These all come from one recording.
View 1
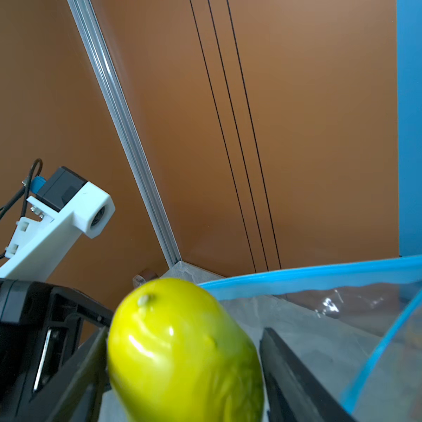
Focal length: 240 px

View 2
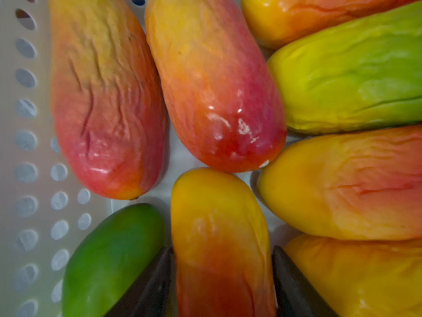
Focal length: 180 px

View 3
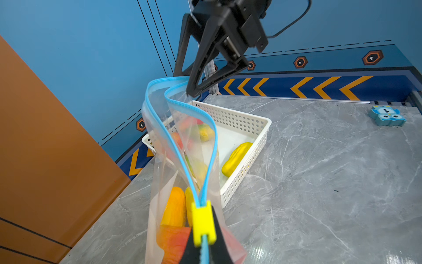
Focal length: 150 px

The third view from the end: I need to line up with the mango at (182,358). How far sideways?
1 millimeter to the left.
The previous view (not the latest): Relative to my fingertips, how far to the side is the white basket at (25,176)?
94 millimeters to the left.
